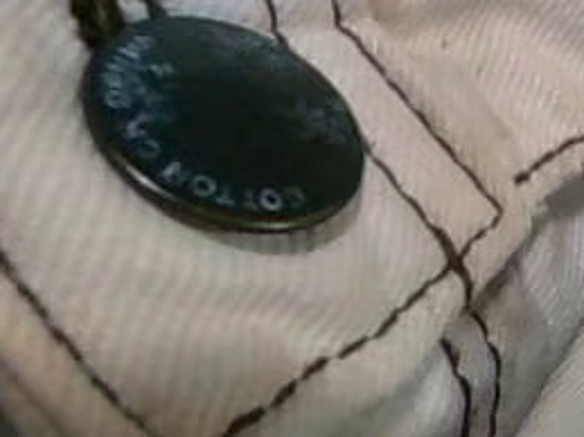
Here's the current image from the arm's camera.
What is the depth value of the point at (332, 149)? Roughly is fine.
about 0.07 m

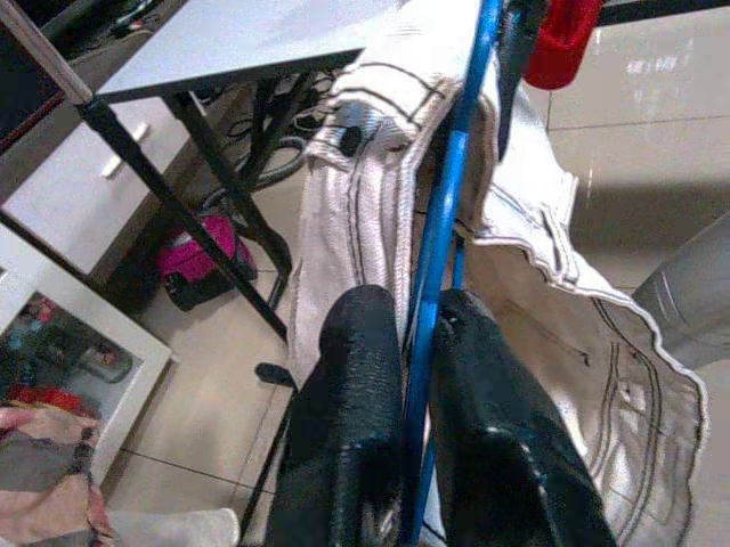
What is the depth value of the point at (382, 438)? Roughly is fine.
about 0.06 m

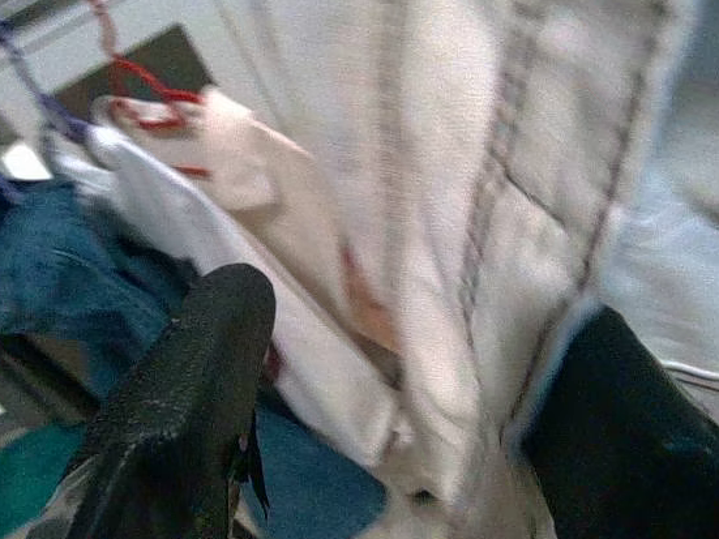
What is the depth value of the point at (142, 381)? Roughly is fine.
about 0.06 m

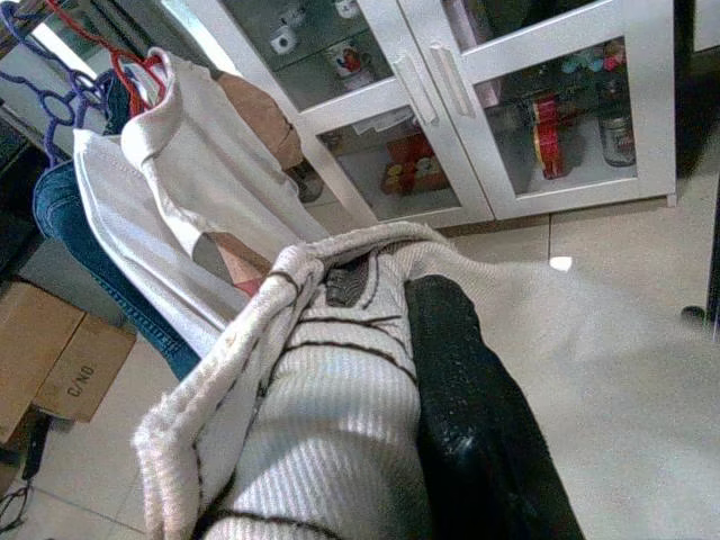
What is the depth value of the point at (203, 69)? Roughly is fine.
about 0.53 m

